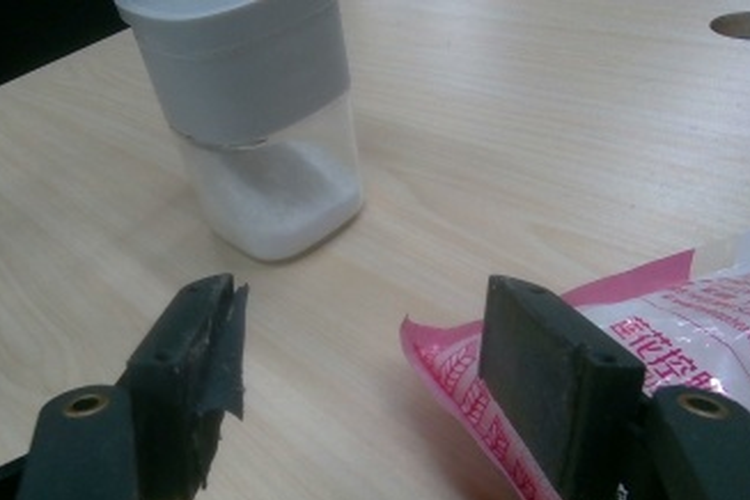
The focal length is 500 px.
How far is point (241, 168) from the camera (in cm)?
20.9
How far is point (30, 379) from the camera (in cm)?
21.9
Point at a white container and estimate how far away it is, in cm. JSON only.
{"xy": [244, 58], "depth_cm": 17.5}
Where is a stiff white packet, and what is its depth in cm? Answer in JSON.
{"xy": [700, 310], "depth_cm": 12.9}
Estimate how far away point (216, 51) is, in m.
0.17
